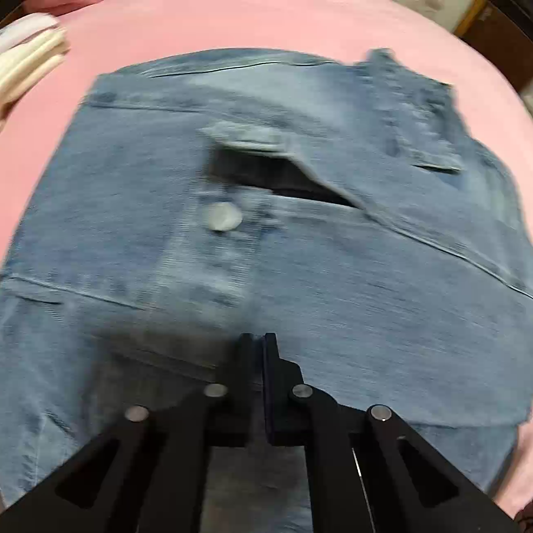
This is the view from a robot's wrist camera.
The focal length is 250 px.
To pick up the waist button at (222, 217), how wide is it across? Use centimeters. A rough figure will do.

2 cm

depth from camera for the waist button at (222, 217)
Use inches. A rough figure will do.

5 in

